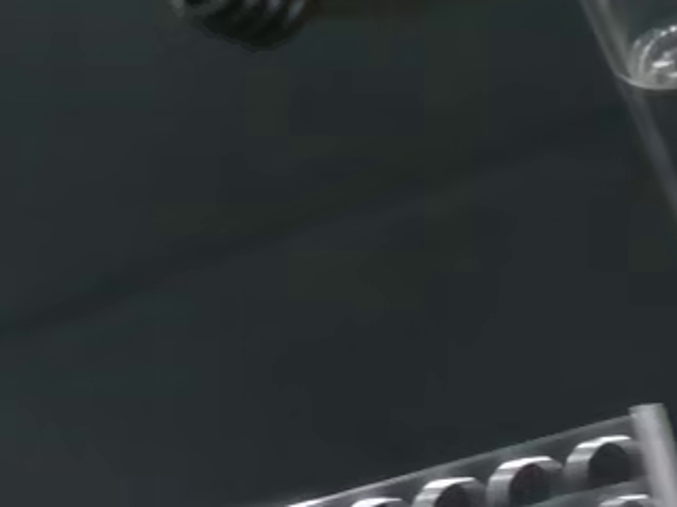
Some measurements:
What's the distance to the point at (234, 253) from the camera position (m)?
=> Roughly 0.596 meters.
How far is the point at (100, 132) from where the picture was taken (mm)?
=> Roughly 697 millimeters.
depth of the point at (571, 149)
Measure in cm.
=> Roughly 56.2 centimeters.
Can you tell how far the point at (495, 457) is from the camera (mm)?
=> Roughly 398 millimeters.
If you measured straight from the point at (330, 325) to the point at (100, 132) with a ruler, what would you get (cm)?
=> Roughly 21.8 centimeters.
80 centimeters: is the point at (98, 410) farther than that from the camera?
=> Nope.
